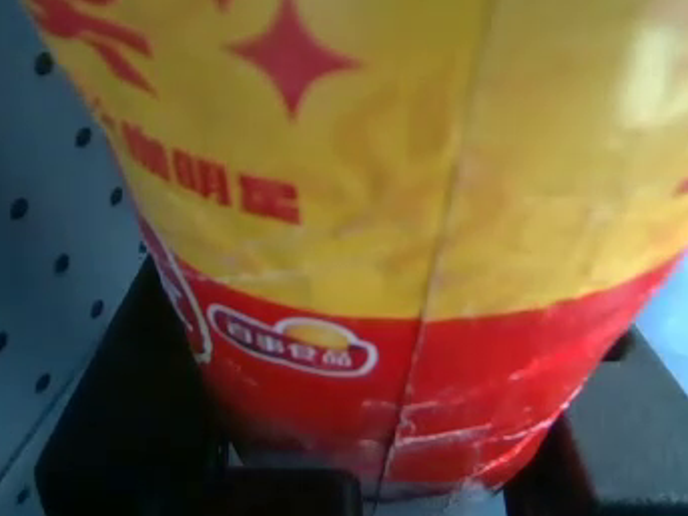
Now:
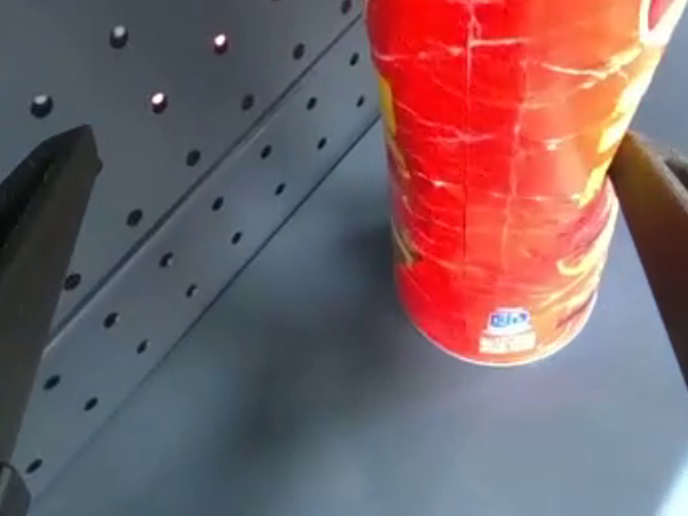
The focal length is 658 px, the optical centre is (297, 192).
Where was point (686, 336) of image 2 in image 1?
on the gripper
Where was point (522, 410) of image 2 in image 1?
out of view
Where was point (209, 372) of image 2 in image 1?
out of view
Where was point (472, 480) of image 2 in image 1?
out of view
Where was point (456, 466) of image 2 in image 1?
out of view
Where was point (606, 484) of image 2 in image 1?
out of view
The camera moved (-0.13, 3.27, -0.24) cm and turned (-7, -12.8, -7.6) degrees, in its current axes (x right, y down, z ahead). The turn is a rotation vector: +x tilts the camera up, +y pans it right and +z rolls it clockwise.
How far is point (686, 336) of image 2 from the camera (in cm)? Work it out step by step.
Match in image 1: it moves with the camera, so can't triangulate
Depth by eye ≈ 10.1 cm
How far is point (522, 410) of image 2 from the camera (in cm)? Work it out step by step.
Match in image 1: out of view, so can't triangulate
Depth by eye ≈ 19.9 cm
